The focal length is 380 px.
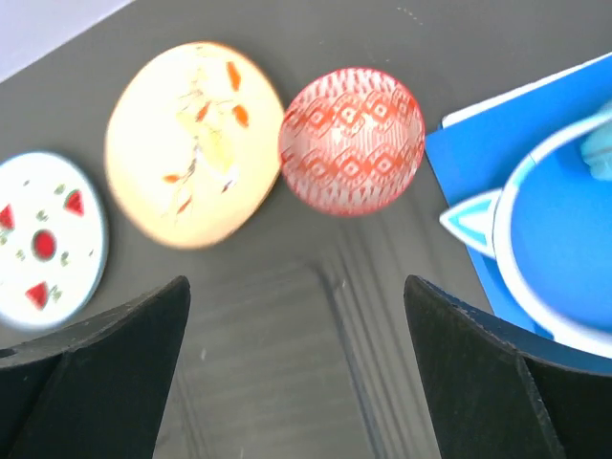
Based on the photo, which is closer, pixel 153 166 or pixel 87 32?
pixel 153 166

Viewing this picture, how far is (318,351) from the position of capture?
1.179ft

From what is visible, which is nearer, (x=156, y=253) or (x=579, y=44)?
(x=579, y=44)

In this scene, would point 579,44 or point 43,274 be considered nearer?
point 579,44

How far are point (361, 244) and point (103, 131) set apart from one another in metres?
0.323

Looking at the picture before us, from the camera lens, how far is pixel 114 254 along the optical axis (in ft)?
1.390

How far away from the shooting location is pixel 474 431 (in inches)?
3.53

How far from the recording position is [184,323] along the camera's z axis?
14.2 cm

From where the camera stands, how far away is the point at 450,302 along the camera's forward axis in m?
0.112

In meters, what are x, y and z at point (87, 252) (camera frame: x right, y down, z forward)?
(-0.249, 0.023, 0.423)

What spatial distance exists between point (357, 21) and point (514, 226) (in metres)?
0.236

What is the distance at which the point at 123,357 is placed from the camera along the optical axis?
93 mm

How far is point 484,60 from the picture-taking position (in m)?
0.323

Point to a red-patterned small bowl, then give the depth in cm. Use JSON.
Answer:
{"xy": [352, 142], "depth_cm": 34.4}

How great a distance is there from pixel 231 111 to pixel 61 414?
0.344 meters

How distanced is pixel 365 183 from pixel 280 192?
86 millimetres

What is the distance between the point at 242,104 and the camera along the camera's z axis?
0.370 m

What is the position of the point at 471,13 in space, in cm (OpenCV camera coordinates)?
(14.6, -19.3, 32.6)
